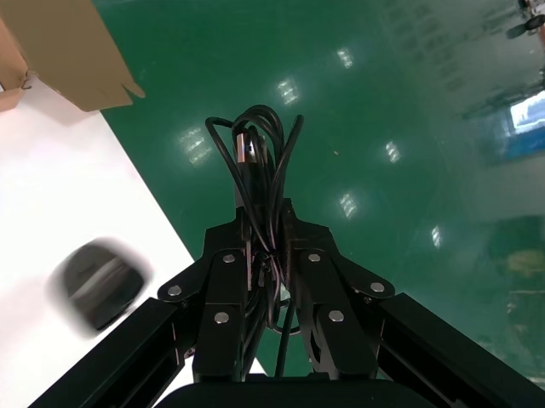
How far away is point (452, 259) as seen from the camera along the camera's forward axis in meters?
2.21

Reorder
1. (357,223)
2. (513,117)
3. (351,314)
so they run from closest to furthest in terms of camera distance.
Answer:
(351,314), (357,223), (513,117)

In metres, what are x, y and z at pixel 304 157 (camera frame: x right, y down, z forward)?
(0.132, -0.198, 1.607)

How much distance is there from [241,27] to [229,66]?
225 millimetres

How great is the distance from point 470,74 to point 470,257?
1.44m

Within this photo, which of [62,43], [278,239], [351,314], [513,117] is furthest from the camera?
[513,117]

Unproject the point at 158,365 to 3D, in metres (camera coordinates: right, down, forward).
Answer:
(-0.027, 0.039, 0.086)

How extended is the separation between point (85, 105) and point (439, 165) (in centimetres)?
227.6

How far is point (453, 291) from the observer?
84.33 inches

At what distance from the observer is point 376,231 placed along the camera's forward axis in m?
1.82

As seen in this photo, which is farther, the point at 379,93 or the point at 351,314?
the point at 379,93

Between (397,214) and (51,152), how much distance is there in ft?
5.87

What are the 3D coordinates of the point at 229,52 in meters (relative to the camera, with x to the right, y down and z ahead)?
(-0.179, -0.623, 1.516)

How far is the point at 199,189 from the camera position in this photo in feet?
4.27

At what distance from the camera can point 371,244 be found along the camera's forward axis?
5.838 feet

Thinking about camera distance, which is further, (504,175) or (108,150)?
(504,175)

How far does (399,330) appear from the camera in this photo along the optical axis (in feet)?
0.30

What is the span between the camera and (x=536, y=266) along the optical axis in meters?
2.92

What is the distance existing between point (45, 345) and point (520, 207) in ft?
10.96

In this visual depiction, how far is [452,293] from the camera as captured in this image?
2.13 meters

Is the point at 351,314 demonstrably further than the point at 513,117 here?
No

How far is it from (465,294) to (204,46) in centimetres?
194.4

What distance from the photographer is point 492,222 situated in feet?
8.66
